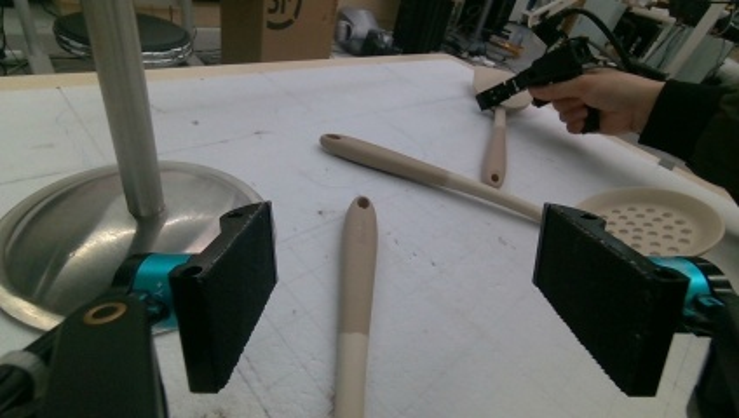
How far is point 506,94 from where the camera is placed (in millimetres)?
491

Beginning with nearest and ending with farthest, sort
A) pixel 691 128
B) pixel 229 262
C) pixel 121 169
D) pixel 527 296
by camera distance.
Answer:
pixel 229 262 < pixel 121 169 < pixel 527 296 < pixel 691 128

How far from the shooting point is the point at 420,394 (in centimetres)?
19.1

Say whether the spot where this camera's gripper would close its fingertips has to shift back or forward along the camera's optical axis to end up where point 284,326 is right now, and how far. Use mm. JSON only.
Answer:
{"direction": "forward", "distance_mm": 89}

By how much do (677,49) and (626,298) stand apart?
3808 mm

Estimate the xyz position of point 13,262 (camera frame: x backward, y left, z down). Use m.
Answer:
(-0.191, 0.181, 0.027)

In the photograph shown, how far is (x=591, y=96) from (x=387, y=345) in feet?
1.286

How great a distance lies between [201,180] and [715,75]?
384.8 centimetres

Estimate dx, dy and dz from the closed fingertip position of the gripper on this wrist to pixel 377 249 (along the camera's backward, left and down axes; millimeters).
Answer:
(-138, 5, 20)

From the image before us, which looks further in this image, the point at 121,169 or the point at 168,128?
the point at 168,128

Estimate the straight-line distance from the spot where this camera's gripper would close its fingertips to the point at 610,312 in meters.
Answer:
0.056

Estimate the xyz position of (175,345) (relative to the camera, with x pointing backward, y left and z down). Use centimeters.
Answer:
(-18.0, 9.3, 6.6)

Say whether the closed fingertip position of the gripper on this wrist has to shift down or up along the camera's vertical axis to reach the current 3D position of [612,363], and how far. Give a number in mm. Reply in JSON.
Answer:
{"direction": "down", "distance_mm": 24}

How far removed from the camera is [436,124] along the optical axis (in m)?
0.460

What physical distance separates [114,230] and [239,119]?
17.8 cm

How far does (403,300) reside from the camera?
23.5 centimetres

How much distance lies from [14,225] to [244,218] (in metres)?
0.205

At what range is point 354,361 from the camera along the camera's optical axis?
7.34 inches

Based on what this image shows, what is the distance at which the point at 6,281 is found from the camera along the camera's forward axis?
182 mm

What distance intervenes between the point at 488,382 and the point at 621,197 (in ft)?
0.802

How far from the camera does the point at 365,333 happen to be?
0.198 m

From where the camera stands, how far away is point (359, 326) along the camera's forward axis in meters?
0.199

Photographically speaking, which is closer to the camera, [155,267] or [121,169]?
[155,267]

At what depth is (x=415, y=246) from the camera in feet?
0.910

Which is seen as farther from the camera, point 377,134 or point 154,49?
point 154,49

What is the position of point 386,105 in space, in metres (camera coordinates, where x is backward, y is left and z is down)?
(-0.468, -0.020, -0.128)

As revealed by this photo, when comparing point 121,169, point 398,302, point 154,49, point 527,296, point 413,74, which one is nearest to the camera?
point 121,169
